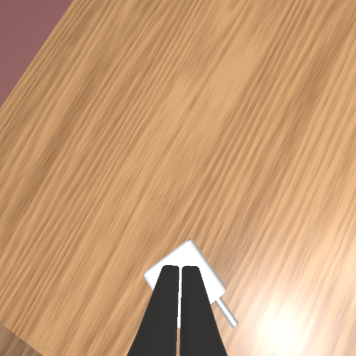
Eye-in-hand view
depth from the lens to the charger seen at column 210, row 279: 14.5 centimeters.
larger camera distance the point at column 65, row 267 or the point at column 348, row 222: The point at column 65, row 267.
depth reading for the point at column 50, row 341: 17.0 centimeters.
